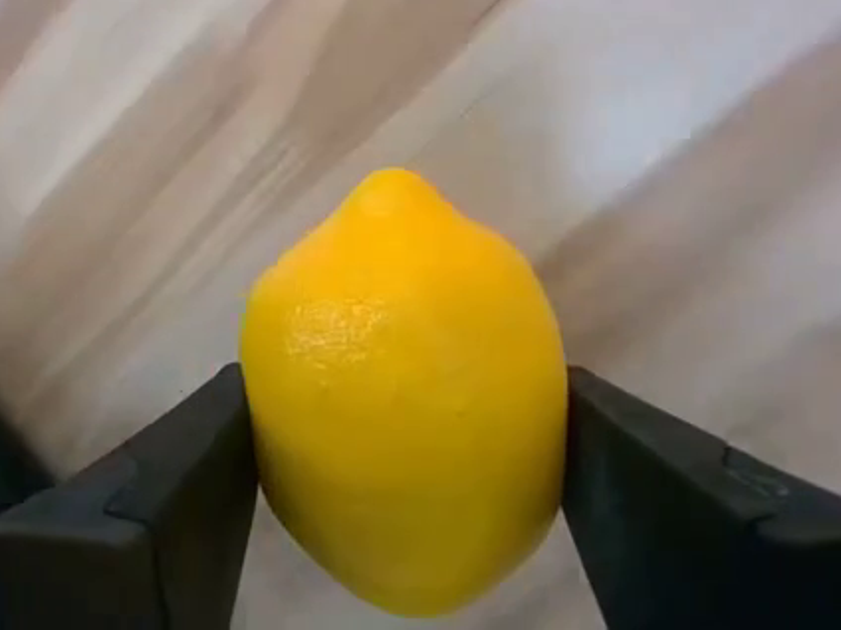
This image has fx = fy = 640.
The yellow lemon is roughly 0.055 m across.
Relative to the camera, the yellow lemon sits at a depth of 0.080 m.
